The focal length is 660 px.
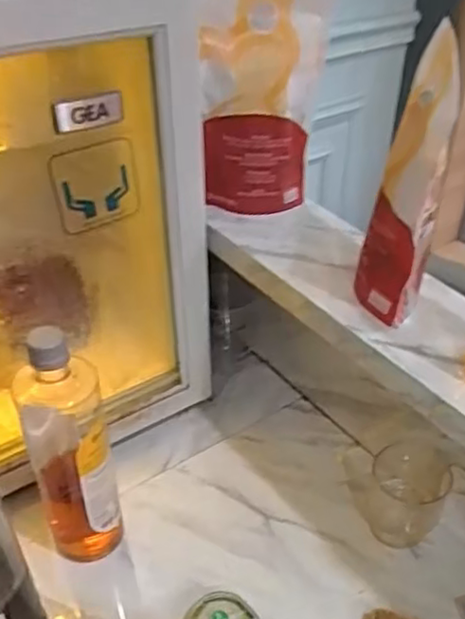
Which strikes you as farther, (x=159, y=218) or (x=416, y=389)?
(x=159, y=218)

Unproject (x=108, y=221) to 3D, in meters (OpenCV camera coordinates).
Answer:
(-0.111, -0.078, 0.637)

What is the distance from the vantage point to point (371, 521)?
2.303 feet

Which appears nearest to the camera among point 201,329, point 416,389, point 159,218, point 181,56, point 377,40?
point 416,389

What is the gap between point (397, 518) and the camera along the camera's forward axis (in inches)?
27.07

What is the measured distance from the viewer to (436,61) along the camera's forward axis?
0.515 metres

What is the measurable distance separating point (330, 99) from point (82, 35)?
98.9cm

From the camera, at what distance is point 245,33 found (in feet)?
2.170

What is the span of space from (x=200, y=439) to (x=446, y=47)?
508 millimetres

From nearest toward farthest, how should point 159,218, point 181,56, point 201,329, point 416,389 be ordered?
1. point 416,389
2. point 181,56
3. point 159,218
4. point 201,329

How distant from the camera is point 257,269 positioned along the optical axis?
0.662m

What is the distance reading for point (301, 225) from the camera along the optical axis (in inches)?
29.54

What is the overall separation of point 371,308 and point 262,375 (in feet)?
1.096

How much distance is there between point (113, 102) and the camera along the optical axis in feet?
1.911

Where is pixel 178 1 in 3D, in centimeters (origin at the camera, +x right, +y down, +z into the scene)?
(-4.0, -24.0, 56.4)

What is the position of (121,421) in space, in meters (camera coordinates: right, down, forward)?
(-0.127, 0.132, 0.774)

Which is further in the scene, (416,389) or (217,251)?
(217,251)

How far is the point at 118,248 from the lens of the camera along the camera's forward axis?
2.192ft

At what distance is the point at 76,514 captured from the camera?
65.8 centimetres

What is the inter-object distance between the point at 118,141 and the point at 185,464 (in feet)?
1.228

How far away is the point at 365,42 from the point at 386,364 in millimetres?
1085

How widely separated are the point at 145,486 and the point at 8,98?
0.414 metres

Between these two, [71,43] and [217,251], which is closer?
[71,43]
